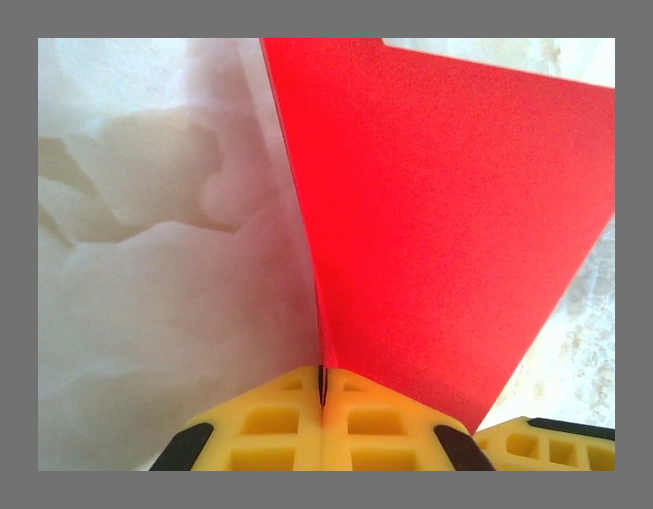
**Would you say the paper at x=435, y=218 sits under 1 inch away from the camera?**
no

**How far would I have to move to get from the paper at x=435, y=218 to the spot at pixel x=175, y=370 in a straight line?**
2.9 inches

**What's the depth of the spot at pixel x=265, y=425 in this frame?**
2.9 inches

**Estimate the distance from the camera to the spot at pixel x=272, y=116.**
3.6 inches

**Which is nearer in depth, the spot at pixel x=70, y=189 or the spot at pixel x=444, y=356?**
the spot at pixel x=70, y=189

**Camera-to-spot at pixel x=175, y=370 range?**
3.4 inches

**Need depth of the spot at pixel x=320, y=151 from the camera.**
3.5 inches

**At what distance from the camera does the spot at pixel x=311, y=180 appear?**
3.6 inches

